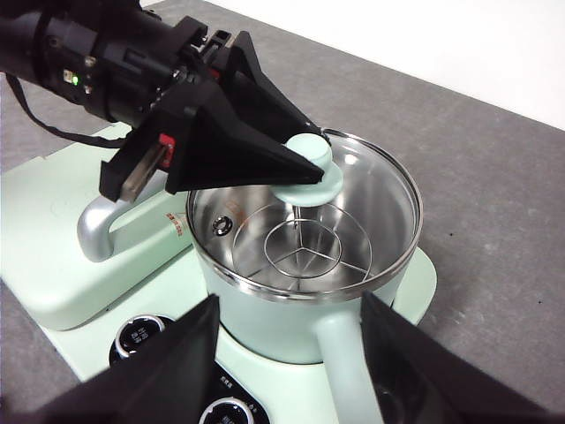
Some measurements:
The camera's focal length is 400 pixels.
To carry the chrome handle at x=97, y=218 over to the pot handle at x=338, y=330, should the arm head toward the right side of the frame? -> yes
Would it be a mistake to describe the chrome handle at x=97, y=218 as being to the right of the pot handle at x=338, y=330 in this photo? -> yes
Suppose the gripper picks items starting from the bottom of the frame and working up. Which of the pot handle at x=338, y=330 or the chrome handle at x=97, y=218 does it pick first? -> the pot handle
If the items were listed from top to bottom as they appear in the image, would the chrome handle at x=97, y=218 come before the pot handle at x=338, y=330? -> yes
